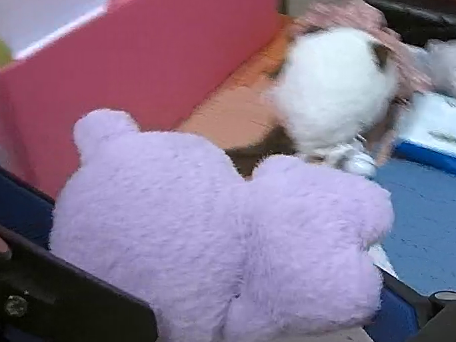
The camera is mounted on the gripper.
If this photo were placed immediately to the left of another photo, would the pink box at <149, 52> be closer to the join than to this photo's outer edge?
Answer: No.
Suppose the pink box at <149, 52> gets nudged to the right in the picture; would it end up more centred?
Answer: Yes.
